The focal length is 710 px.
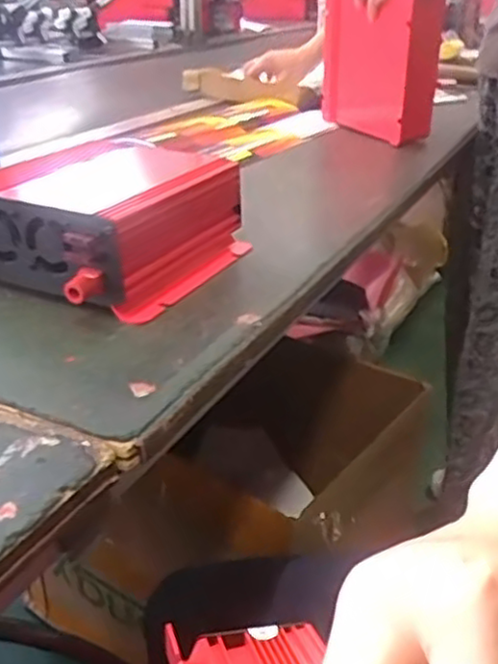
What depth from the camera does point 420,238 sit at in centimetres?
148.3

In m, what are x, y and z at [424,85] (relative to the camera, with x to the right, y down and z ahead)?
(0.211, -0.294, 0.880)

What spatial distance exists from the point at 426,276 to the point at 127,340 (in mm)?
1168

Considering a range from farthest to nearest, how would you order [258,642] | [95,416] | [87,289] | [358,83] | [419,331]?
1. [419,331]
2. [358,83]
3. [87,289]
4. [95,416]
5. [258,642]

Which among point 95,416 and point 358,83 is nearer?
point 95,416

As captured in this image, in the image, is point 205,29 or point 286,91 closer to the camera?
point 286,91

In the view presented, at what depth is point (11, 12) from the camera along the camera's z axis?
144.6cm

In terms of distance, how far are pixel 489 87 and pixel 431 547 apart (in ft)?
2.808

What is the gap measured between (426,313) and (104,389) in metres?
1.555

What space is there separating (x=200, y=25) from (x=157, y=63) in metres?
0.370

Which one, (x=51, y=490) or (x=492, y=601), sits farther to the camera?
(x=51, y=490)

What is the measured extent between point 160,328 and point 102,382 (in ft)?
0.237

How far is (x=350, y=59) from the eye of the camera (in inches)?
36.75

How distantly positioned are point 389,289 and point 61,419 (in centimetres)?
123.4

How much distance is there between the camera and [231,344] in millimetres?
422

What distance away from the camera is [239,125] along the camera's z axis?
933mm

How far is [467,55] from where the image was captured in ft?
4.720

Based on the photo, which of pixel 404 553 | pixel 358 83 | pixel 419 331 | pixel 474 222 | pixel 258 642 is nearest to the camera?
pixel 404 553

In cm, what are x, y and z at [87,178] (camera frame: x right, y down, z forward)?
(-12.2, -11.6, 54.8)

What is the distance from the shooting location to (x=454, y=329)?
3.785 feet

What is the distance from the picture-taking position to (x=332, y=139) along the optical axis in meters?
0.908

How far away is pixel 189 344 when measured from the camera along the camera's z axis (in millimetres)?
424

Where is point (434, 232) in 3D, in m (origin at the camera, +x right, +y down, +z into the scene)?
(0.384, -0.204, 1.492)
